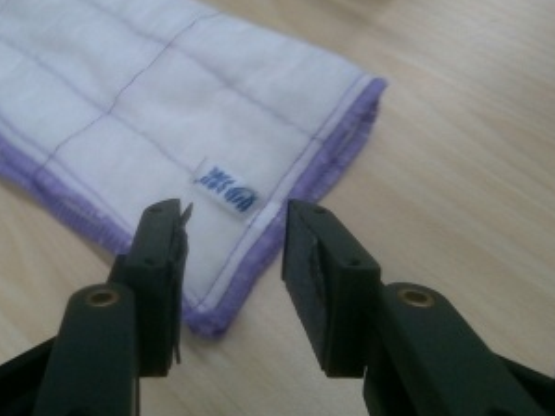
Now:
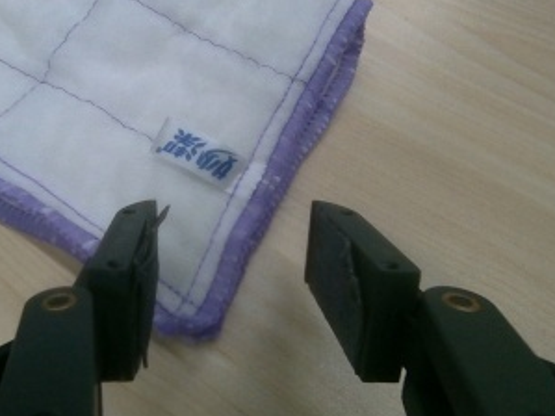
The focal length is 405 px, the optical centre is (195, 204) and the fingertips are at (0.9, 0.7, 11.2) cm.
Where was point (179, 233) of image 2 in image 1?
[203, 249]
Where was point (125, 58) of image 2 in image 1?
[177, 103]
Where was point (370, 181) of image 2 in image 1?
[368, 231]
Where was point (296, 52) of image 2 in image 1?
[318, 116]
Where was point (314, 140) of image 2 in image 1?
[325, 190]
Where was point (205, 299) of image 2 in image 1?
[216, 307]
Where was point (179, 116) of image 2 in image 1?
[215, 155]
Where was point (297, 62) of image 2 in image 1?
[318, 124]
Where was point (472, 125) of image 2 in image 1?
[464, 195]
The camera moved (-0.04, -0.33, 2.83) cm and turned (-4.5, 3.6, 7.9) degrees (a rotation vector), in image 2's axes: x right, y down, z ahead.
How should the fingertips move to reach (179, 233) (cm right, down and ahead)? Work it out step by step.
Match in image 1: (203, 249)
Lens distortion: small, but the shift is too small to rely on once the turn is undone
Estimated depth ≈ 12.8 cm
Right of the camera = (x - centre x) × depth / focal length = (179 - 195) × 12.8 / 405 = -0.5 cm
Down from the camera = (y - centre y) × depth / focal length = (233 - 204) × 12.8 / 405 = 0.9 cm
From the fingertips = (right, down, depth) - fingertips = (-0.5, 0.9, 12.8) - (0.9, 0.7, 11.2) = (-1.4, 0.2, 1.6) cm
Between the fingers? maybe
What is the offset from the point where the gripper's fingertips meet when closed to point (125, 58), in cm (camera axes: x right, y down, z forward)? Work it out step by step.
Match in image 1: (177, 103)
Lens distortion: small, but the shift is too small to rely on once the turn is undone
Estimated depth ≈ 15.6 cm
Right of the camera = (x - centre x) × depth / focal length = (125 - 195) × 15.6 / 405 = -2.7 cm
Down from the camera = (y - centre y) × depth / focal length = (58 - 204) × 15.6 / 405 = -5.6 cm
From the fingertips = (right, down, depth) - fingertips = (-2.7, -5.6, 15.6) - (0.9, 0.7, 11.2) = (-3.6, -6.3, 4.4) cm
Between the fingers? no
